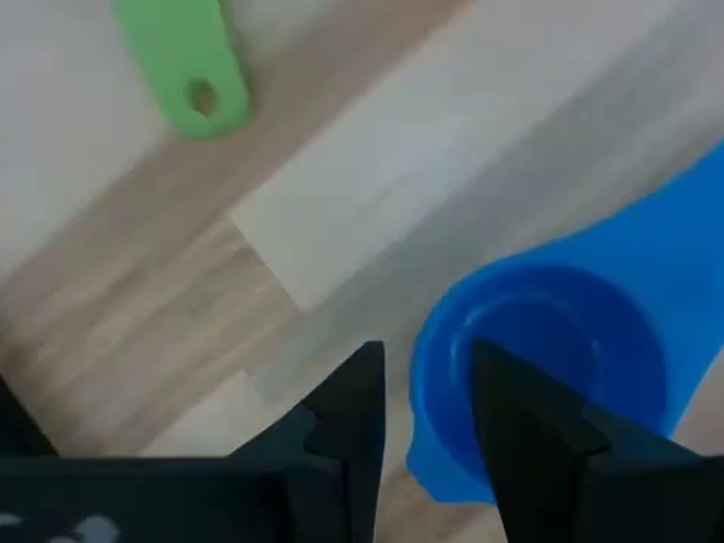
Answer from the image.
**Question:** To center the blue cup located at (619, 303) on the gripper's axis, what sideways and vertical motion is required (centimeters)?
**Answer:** Move 4.7 centimetres right and 0.9 centimetres up.

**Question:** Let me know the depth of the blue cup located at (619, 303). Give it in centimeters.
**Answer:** Maybe 11.7 centimetres.

